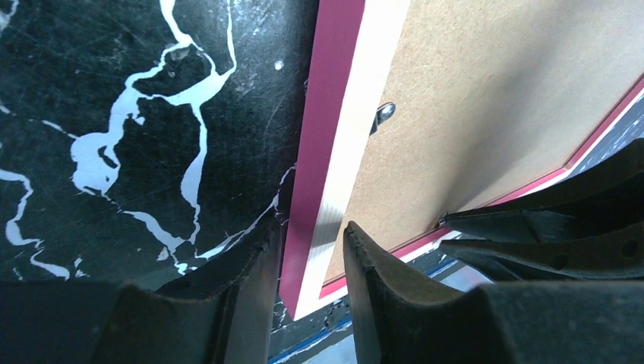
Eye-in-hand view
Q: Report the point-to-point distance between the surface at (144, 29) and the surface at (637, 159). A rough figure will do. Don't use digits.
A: twenty-one centimetres
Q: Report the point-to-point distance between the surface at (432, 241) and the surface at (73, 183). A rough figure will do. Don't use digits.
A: twenty-two centimetres
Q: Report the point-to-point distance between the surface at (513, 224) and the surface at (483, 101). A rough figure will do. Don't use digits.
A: ten centimetres
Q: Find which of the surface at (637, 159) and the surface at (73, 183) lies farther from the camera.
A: the surface at (637, 159)
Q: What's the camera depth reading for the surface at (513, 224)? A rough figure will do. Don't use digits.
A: twenty-one centimetres
